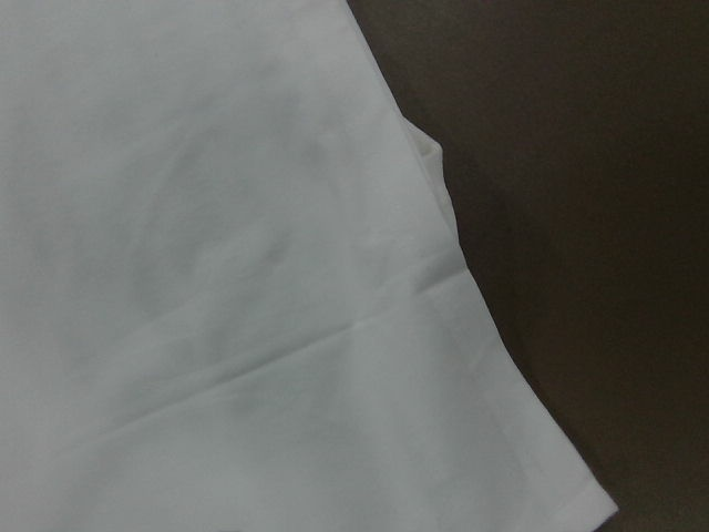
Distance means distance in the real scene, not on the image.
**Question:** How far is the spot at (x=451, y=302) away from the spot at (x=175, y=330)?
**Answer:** about 0.128 metres

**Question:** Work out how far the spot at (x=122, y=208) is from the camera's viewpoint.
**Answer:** about 0.246 metres

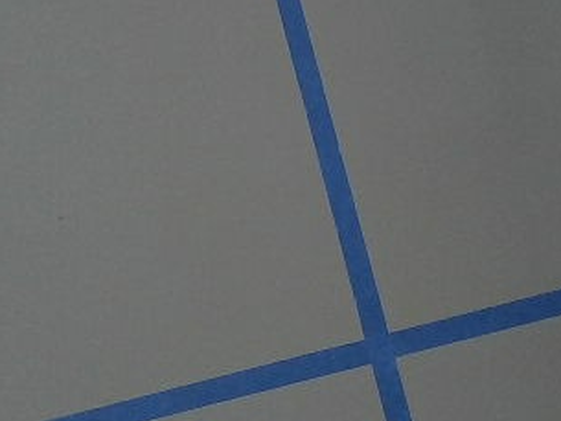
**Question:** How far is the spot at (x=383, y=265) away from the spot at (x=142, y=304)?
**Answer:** about 0.101 metres

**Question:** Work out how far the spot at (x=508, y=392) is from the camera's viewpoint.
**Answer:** about 0.343 metres

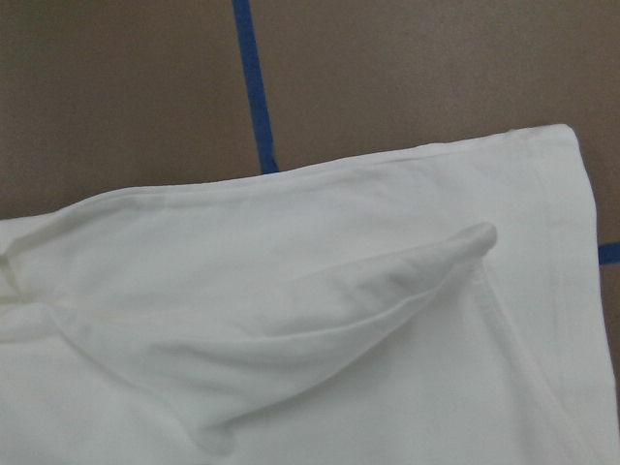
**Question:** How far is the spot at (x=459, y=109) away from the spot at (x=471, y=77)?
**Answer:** about 0.019 metres

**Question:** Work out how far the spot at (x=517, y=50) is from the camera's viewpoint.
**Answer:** about 0.238 metres

